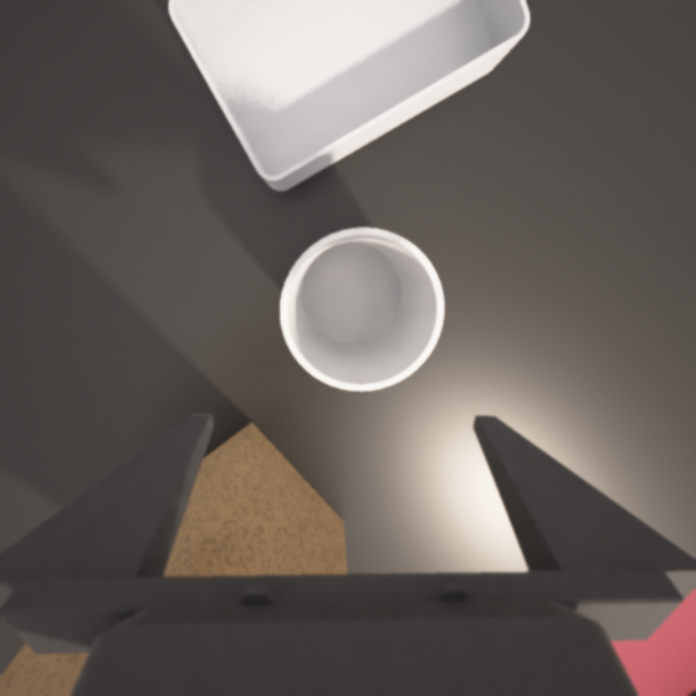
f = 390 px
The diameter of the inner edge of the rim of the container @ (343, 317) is 5.5 cm.
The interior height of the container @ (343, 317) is 6.2 cm.
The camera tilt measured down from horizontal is 75°.
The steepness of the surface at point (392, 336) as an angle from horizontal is 88°.
